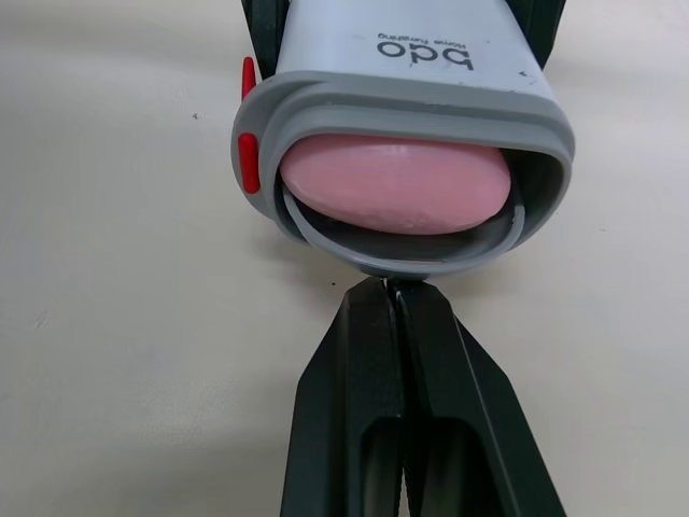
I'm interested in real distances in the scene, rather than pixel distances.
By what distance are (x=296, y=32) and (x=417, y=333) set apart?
0.221ft

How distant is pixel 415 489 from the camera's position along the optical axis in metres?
0.064

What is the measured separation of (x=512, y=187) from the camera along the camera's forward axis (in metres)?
0.087

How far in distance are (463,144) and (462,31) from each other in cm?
3.2

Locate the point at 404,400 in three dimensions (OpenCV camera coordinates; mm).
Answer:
(8, 20, 59)

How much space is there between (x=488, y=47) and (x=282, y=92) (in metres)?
0.046

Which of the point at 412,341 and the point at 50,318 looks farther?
the point at 50,318

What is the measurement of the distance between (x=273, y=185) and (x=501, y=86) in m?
0.046

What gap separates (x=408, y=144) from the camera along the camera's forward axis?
0.249 ft

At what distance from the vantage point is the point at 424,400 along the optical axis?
59mm

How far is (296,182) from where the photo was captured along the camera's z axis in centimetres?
7.7

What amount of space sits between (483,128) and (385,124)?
0.018m

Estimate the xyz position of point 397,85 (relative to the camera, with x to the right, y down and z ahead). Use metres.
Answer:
(0.009, -0.031, 0.073)

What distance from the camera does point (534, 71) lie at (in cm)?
8.5

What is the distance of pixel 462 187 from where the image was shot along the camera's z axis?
7.8 cm

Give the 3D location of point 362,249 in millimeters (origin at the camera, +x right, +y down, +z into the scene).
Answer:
(3, -2, 84)

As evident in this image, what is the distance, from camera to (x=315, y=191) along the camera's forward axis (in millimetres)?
77

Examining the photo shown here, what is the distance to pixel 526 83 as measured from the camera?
0.080 metres

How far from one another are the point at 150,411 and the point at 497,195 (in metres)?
0.088
